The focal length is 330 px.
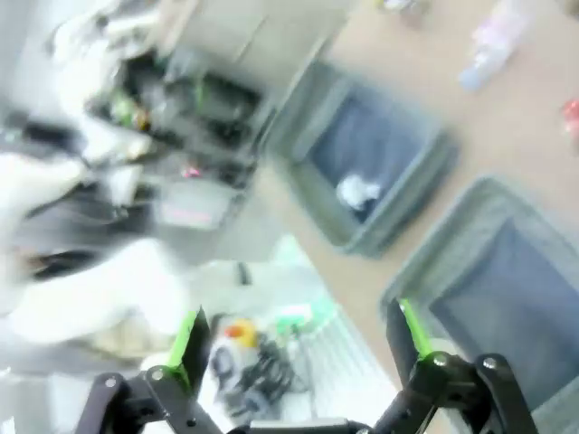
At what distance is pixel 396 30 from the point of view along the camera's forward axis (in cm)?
48.8

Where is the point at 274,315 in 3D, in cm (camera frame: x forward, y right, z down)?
(72.3, -2.9, 20.1)

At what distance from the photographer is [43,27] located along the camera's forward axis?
266.5 cm

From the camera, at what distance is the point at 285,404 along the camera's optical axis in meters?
0.77

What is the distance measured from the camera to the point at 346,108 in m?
0.56

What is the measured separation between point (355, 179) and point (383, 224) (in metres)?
0.12

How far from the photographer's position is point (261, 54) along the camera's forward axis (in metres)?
1.93

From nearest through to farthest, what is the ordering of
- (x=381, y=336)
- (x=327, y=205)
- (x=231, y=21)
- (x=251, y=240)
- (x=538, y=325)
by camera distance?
(x=538, y=325)
(x=381, y=336)
(x=327, y=205)
(x=231, y=21)
(x=251, y=240)

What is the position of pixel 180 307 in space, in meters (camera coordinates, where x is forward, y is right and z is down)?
(0.537, -0.183, 0.142)

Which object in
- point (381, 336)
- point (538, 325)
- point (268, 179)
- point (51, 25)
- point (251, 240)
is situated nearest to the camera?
point (538, 325)

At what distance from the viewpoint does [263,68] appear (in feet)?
6.47

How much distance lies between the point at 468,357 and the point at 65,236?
3.77 m

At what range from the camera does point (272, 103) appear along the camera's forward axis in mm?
2104

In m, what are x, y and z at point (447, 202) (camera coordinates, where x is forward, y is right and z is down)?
(0.406, 0.212, -0.029)

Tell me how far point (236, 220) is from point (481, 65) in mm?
2227

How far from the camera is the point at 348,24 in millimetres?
576

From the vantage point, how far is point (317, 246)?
1.886 ft

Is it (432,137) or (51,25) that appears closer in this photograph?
(432,137)

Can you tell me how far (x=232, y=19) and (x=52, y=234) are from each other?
9.377 ft

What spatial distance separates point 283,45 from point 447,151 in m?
1.92

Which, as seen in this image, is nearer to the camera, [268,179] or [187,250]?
[268,179]

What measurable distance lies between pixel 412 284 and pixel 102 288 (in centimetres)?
48.0

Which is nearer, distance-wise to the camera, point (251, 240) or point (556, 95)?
point (556, 95)
